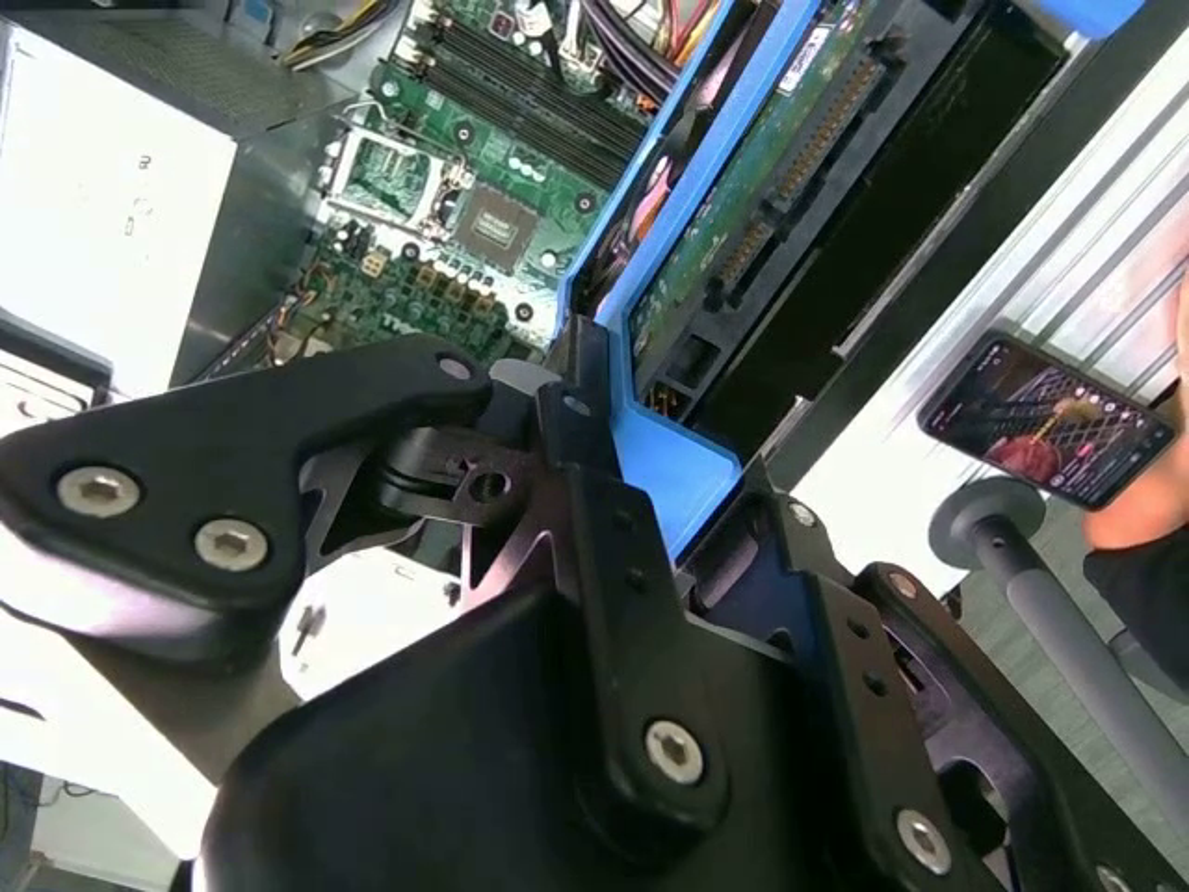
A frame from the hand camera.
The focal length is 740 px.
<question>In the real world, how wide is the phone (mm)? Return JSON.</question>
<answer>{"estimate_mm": 80}</answer>
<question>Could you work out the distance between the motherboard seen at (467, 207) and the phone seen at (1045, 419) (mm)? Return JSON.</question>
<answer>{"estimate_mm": 392}</answer>
